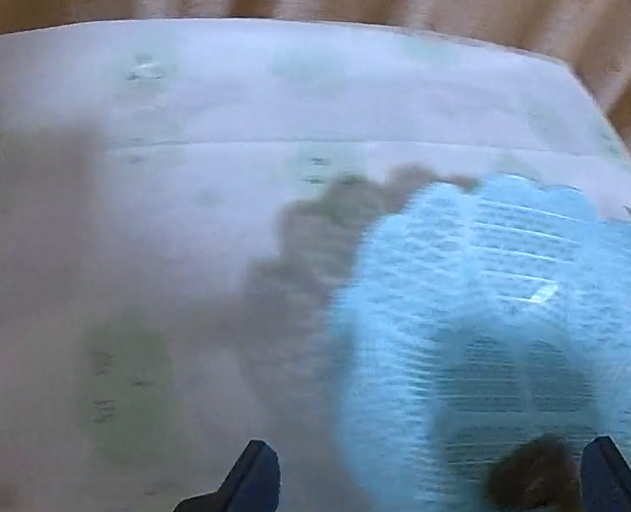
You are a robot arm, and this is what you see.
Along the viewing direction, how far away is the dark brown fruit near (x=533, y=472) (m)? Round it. 0.18 metres
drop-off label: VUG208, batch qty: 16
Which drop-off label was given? The drop-off label is VUG208.
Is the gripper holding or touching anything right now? A dark brown roundish item is between the fingertips, by the right one, but I can't tell if it's actually gripped.
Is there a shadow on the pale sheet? Yes, there is.
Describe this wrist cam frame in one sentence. A light blue scalloped plastic basket sits on a pale sheet with faint green patches, with a dark brown roundish item and two dark gripper tips at the bottom of the frame.
